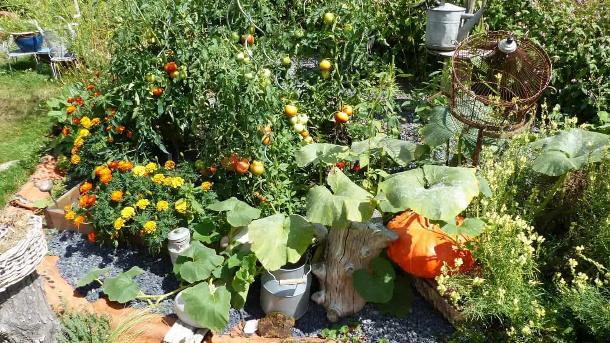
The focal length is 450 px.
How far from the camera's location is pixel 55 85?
563 cm

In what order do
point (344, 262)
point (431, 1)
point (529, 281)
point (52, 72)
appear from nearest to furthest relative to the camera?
point (529, 281) → point (344, 262) → point (431, 1) → point (52, 72)

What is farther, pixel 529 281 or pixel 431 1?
pixel 431 1

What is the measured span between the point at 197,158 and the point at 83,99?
1038 mm

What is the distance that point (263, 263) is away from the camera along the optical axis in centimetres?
228

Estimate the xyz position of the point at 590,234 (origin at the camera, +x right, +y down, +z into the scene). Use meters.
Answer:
(1.43, 0.32, 2.24)

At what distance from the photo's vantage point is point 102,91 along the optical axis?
358 centimetres

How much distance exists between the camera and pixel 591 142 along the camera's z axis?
2396 millimetres

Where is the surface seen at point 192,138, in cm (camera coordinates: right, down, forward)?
(-90, -26, 357)

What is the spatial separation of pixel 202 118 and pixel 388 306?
162cm

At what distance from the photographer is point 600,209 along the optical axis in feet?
7.47

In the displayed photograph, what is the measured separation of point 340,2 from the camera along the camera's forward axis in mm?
2988

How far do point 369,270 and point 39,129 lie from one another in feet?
12.3

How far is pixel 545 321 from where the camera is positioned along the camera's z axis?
6.62ft

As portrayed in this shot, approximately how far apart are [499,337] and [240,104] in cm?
184

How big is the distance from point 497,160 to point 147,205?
7.73 ft

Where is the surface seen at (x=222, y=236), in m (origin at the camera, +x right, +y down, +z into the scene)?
(-0.50, 0.40, 2.75)

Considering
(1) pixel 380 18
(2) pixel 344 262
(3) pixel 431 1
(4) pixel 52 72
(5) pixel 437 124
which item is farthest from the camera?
(4) pixel 52 72

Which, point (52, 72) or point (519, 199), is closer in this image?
point (519, 199)

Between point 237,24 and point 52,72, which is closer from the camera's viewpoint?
point 237,24

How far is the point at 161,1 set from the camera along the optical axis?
3.04m

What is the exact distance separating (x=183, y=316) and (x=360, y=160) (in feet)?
4.34

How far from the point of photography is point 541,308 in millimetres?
2018
